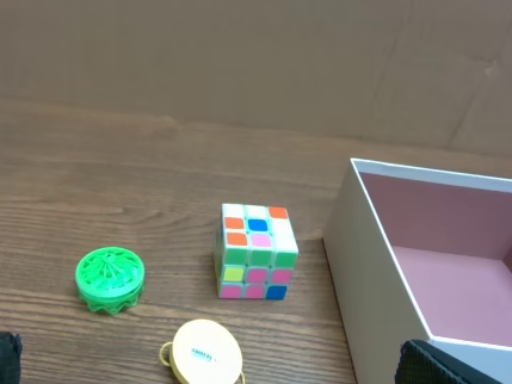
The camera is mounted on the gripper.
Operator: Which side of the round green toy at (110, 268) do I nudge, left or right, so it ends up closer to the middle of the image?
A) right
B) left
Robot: B) left
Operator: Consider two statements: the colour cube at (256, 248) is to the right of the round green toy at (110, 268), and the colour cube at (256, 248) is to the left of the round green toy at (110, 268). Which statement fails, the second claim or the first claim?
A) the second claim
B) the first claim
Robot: A) the second claim
